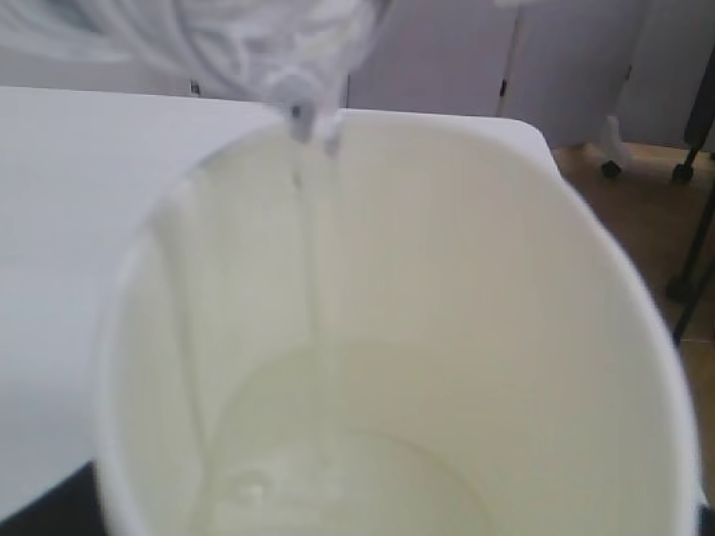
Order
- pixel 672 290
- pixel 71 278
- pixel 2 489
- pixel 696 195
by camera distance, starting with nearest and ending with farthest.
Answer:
pixel 2 489, pixel 71 278, pixel 672 290, pixel 696 195

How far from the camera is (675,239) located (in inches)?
50.97

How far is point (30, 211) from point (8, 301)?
0.082 meters

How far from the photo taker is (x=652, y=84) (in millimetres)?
1356

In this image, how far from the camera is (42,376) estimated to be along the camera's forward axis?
30.1 cm

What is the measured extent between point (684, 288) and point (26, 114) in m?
1.064

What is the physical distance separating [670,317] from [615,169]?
46.9 cm

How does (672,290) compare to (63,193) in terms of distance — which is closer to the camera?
(63,193)

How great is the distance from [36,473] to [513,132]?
395 mm

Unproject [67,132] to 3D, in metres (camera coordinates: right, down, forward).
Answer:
(-0.210, -0.098, 0.474)

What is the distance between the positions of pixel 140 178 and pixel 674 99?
1.275 metres

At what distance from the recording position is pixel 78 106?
1.666 feet

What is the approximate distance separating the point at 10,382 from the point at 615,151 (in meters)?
1.370

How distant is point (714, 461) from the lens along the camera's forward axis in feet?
3.123

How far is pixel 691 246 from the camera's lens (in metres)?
1.179

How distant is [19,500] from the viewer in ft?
0.833

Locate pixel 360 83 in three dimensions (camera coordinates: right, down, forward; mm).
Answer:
(5, -369, 1302)

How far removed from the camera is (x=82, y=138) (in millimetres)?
470

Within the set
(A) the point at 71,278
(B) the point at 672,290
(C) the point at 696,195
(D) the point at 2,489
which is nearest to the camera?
(D) the point at 2,489

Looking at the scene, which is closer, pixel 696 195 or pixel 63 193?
pixel 63 193

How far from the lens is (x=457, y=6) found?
47.90 inches

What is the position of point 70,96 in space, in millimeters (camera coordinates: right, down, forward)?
(-229, -136, 519)
